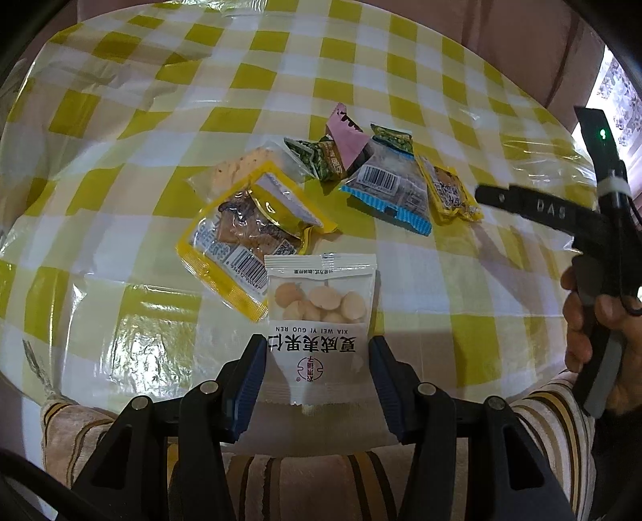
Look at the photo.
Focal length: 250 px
0.072 metres — is the barcode near (248,268) closer than that to the camera?
no
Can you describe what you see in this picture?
Several small snack packets lie on a round table with a yellow and white checked plastic cover, with my black gripper jaws in front, a striped cushion below, and a hand holding a black device on the right.
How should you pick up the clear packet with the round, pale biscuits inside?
Gently, by its sealed edge, without crushing the biscuits.
When you look at this photo, can you tell me which of the two, the striped cushion near (281,473) or the surface at (458,161), is positioned farther away from the camera that took it? Tell me briefly.
It's the surface at (458,161).
does the camera sit more than 0.15 metres from the surface at (268,85)
yes
How far off is the green packet near (317,158) from whoever took this picture in m? Tell me briefly.
I'd estimate 0.178 metres.
